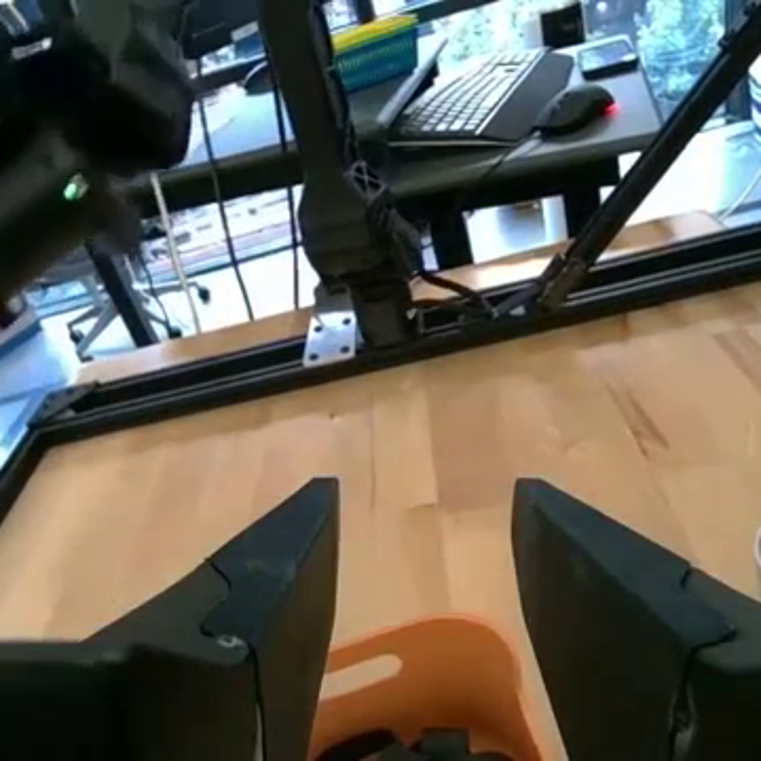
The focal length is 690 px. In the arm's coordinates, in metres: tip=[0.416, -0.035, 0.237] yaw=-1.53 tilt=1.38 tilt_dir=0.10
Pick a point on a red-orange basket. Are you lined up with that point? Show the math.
Red-orange basket: pixel (419, 666)
Going straight down, the gripper lands: below the image
Error right in the image: about -0.039 m
Error up in the image: about 0.111 m
Image right, in the arm's axes = (cos(yaw), sin(yaw)) = (cos(-1.53), sin(-1.53)) = (0.041, -0.999)
Image up, in the arm's axes = (-sin(yaw), cos(yaw)) = (0.999, 0.041)
Move = error right * image right + error up * image up = -0.039 * (0.041, -0.999) + 0.111 * (0.999, 0.041) = (0.109, 0.044) m
Goal = tip + move = (0.416, -0.035) + (0.109, 0.044) = (0.525, 0.009) m
Distance to move = sqrt(0.109^2 + 0.044^2) = 0.118 m
Lined up (within 0.02 m)? 0.118 >= 0.02, so no
